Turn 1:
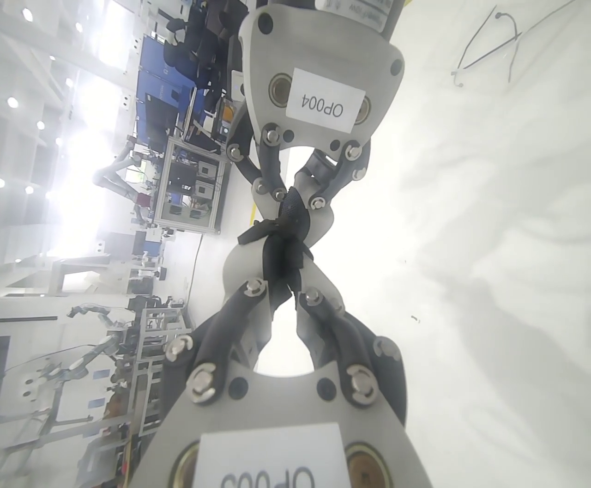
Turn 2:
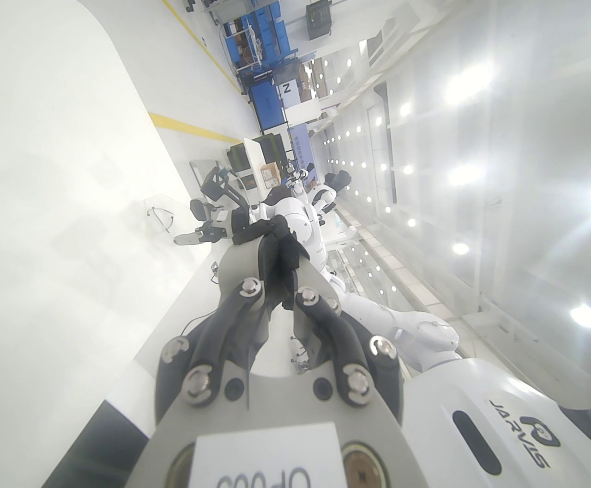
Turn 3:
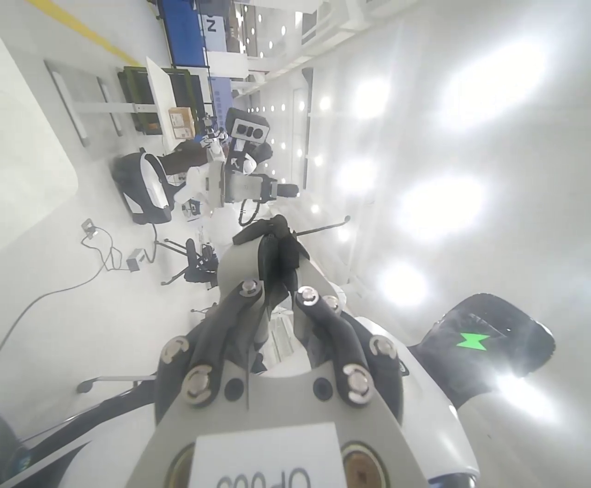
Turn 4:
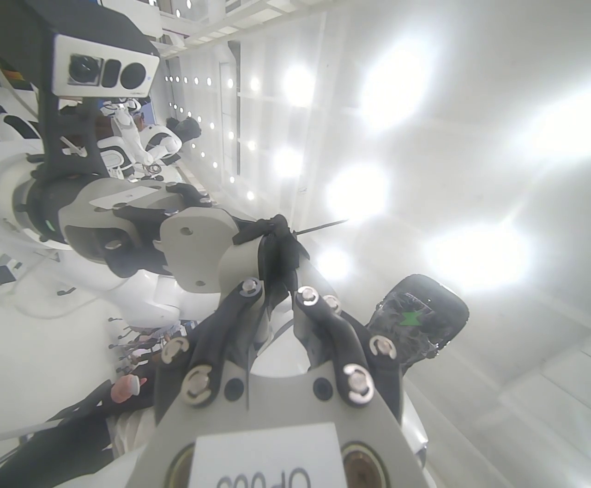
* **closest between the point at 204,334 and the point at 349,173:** The point at 204,334.
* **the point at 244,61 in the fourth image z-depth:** 564 cm.
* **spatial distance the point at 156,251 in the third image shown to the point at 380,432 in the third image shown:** 311 cm.
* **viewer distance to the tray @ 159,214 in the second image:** 48 cm.
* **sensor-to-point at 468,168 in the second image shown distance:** 427 cm.
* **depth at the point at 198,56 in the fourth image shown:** 661 cm.
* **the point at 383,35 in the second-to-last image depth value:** 437 cm.
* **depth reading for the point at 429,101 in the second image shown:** 467 cm.
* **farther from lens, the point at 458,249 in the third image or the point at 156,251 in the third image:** The point at 458,249 in the third image.
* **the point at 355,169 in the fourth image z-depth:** 450 cm.
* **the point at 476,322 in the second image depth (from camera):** 477 cm.
